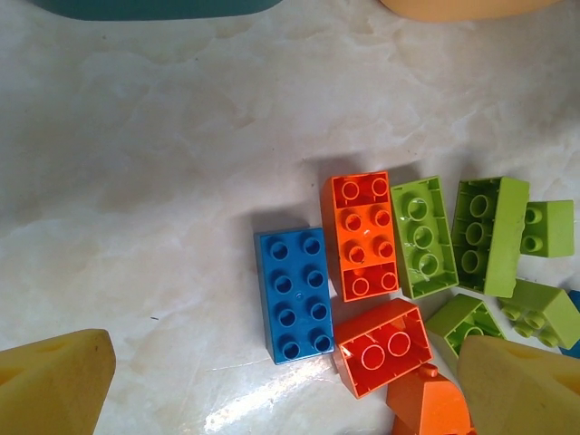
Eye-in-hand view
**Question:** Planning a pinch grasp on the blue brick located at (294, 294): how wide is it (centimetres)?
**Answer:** approx. 3.3 cm

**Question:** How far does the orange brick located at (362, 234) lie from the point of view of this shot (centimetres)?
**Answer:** approx. 18.1 cm

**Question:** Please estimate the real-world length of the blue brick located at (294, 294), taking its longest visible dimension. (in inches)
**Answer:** approx. 2.5 in

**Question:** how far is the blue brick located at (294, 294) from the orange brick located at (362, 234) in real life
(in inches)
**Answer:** approx. 1.8 in

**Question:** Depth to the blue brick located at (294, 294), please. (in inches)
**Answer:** approx. 6.8 in

